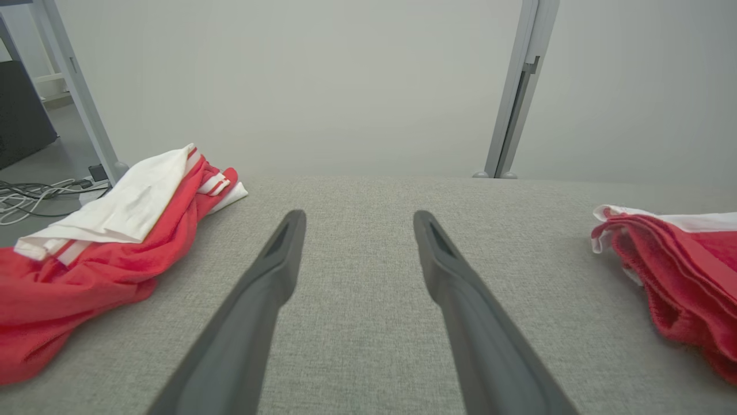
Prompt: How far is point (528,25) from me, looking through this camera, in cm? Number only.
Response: 52.6

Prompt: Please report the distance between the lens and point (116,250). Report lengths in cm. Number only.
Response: 20.3

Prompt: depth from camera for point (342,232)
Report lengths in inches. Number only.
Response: 11.0

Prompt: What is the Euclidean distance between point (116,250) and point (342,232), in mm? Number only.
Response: 180

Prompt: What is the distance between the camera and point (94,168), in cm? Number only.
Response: 111.9

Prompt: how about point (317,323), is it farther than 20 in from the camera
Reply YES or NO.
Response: NO

